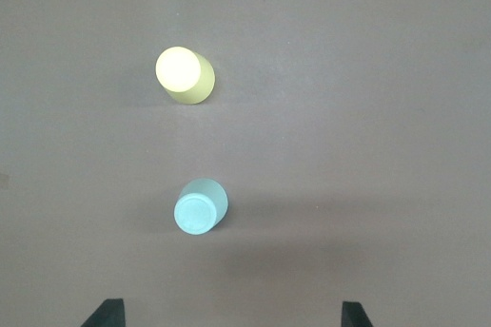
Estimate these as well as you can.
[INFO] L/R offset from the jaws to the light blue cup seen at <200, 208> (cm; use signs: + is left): 7
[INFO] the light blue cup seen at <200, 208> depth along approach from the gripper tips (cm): 32
